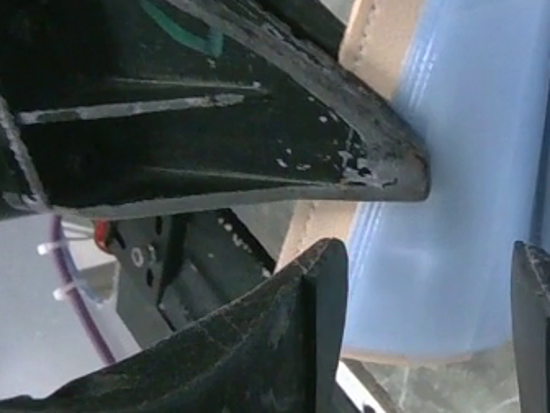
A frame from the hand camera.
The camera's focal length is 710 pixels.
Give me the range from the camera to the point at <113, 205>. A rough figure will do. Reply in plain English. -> 16 centimeters from the camera.
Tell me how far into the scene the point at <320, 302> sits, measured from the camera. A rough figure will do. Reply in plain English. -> The point at <320, 302> sits about 12 centimeters away.
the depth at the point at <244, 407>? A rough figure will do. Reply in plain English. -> I'd estimate 8 centimeters.
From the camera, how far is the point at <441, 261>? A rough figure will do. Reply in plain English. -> Depth: 16 centimeters.
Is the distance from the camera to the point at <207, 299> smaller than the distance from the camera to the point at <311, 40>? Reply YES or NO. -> NO.
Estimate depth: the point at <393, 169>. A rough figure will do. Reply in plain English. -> 14 centimeters.
